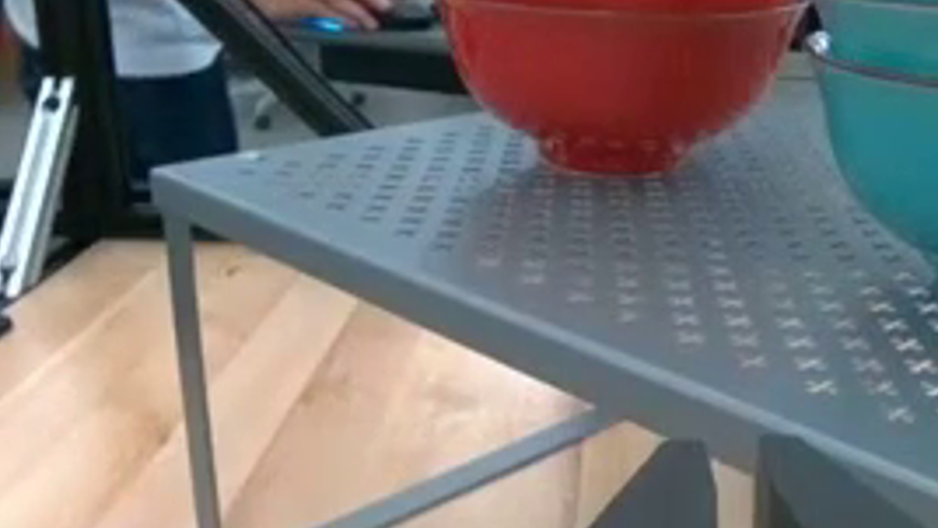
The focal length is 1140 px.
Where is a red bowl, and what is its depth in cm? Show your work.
Pixel: (617, 85)
Edges: (468, 82), (766, 88)
Apparent size = sqrt((766 - 468)**2 + (88 - 82)**2) = 298 px
True size ~ 8.8 cm
Distance from the camera = focal length * true size / apparent size = 1140 * 8.8 / 298 = 33.7 cm
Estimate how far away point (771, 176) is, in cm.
36.5
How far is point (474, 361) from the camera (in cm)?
58.0
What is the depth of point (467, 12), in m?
0.325
